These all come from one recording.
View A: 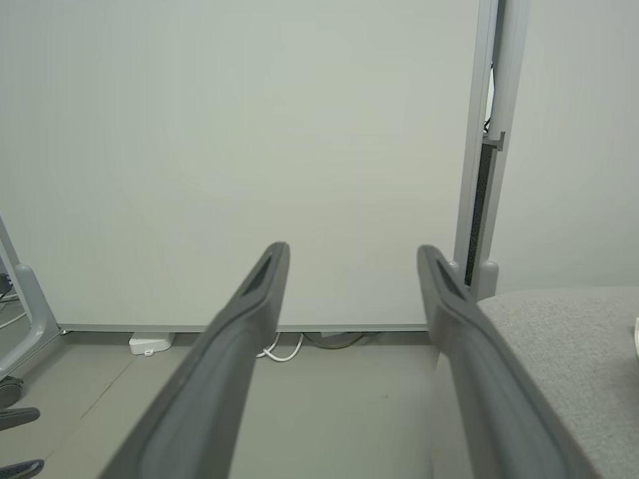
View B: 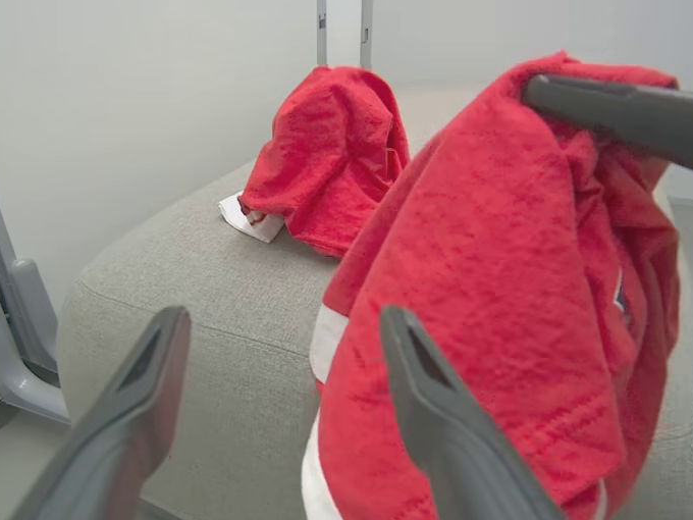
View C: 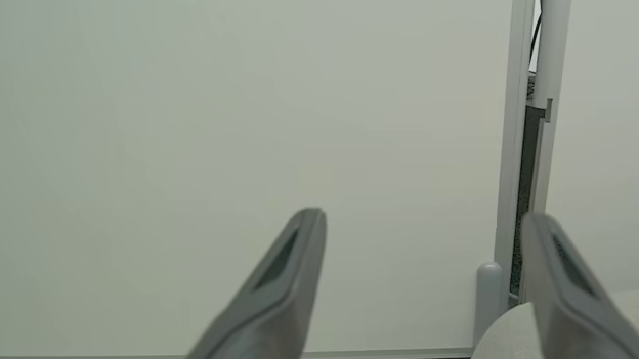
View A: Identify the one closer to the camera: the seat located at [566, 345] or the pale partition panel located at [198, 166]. seat
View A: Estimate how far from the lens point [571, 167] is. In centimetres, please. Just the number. 54.4
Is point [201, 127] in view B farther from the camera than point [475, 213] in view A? yes
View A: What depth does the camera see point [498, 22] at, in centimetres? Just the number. 48.3
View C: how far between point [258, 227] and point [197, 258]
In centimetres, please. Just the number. 11.0
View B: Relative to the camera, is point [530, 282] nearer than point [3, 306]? yes
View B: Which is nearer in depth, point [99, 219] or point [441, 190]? point [441, 190]
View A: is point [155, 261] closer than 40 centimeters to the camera no
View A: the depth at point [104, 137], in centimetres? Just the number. 64.1
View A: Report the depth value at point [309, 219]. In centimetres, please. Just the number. 65.6
